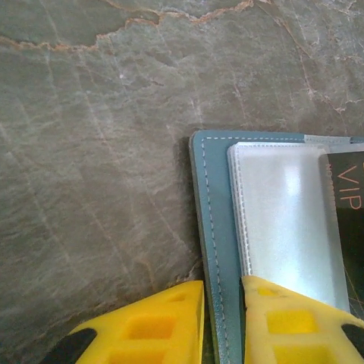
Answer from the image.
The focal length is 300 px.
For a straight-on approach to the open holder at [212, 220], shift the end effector 0.01 metres to the left and 0.02 metres up.
